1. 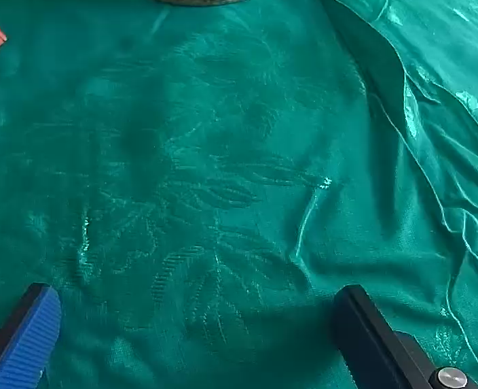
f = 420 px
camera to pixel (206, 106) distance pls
0.168 meters
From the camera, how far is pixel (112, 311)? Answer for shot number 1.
0.117 meters
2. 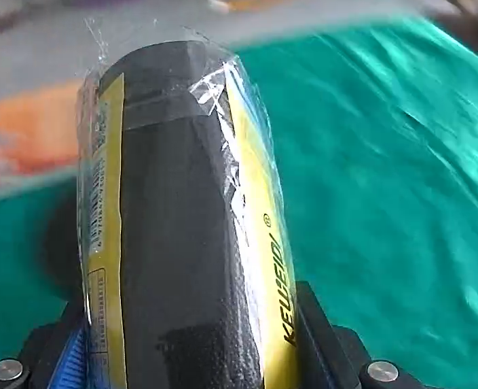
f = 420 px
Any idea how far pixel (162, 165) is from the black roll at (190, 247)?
0.023 meters
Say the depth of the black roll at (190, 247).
0.096 meters
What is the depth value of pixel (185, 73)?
0.118 meters
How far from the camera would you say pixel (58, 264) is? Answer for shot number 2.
0.312 meters
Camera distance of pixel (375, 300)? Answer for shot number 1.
0.125 meters
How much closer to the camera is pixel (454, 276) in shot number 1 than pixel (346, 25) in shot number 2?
0.412 meters
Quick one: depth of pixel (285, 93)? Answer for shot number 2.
0.440 meters
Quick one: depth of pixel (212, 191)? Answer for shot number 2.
0.103 meters
